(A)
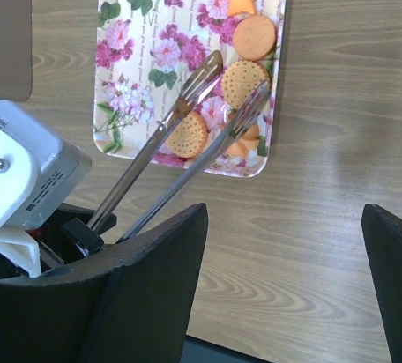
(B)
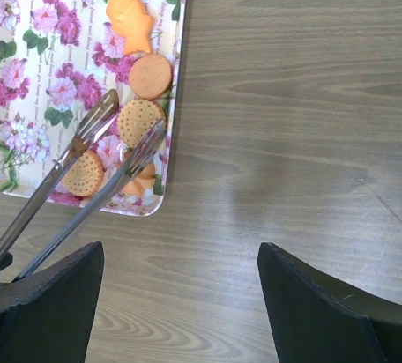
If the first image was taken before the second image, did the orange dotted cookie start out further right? yes
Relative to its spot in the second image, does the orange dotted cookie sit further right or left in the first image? right
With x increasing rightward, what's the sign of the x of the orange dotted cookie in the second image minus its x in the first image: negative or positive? negative
